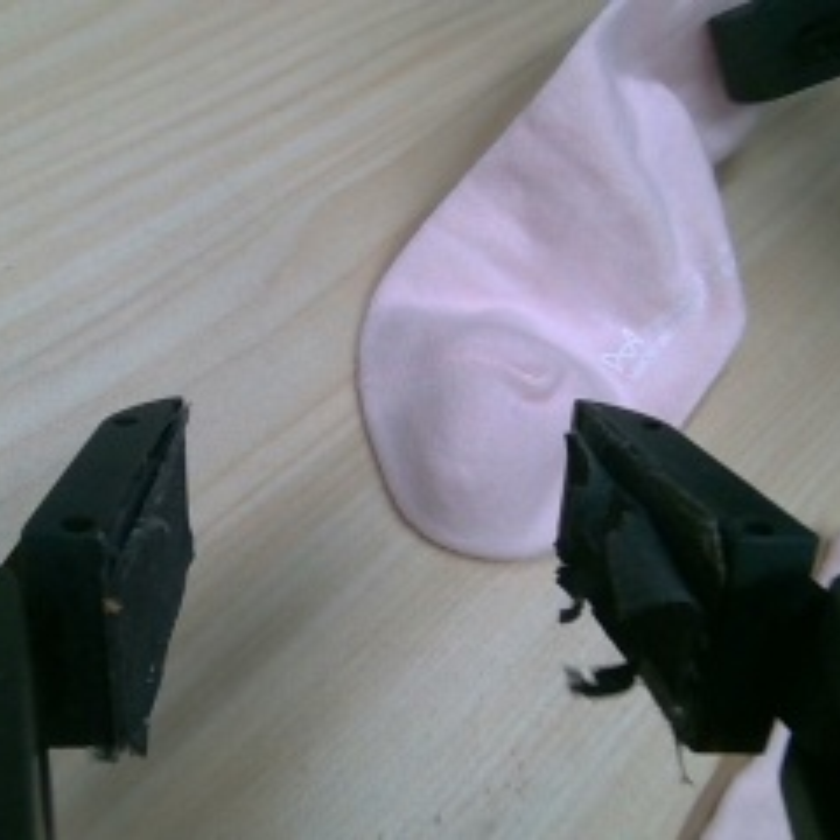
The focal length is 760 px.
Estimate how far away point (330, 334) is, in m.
0.175
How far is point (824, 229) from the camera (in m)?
0.235
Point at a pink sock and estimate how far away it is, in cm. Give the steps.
Location: (565, 334)
Endpoints: (466, 172), (713, 379)
Span in pixels = sqrt((713 - 466)**2 + (379 - 172)**2) = 322 px
Real span ~ 8.1 cm
Distance = focal length * real span / span in pixels = 760 * 8.1 / 322 = 19.1 cm
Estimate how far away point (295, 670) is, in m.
0.144
